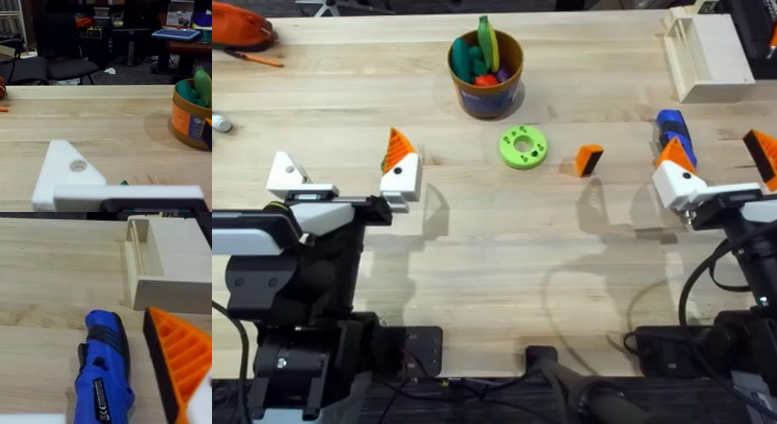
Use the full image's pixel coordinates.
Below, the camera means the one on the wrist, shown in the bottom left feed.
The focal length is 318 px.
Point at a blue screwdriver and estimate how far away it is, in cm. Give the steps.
Position in the image: (103, 379)
Opposite edges: (75, 382), (130, 386)
Apparent span = √((130 − 75)² + (386 − 382)²) = 55 px
True span ≈ 5.2 cm
Distance = focal length × true span / apparent span = 318 × 5.2 / 55 = 30.1 cm
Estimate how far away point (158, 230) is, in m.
0.49
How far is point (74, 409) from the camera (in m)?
0.31
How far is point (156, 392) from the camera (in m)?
0.33
